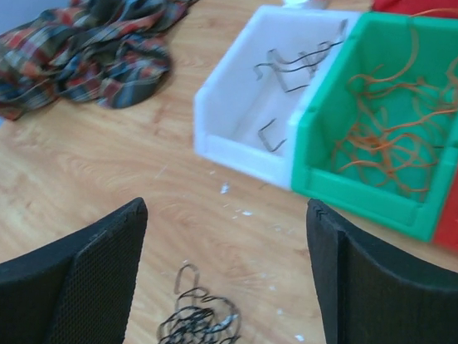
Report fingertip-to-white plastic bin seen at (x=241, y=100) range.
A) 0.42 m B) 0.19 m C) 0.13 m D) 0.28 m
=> D)
